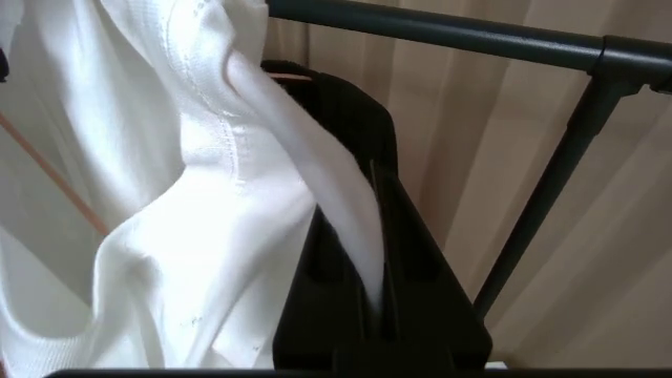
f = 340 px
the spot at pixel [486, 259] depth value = 88.9 centimeters
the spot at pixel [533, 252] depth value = 78.7 centimeters
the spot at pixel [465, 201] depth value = 79.2 centimeters
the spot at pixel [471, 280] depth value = 96.9 centimeters
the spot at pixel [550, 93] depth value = 56.7 centimeters
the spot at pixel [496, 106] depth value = 62.0 centimeters
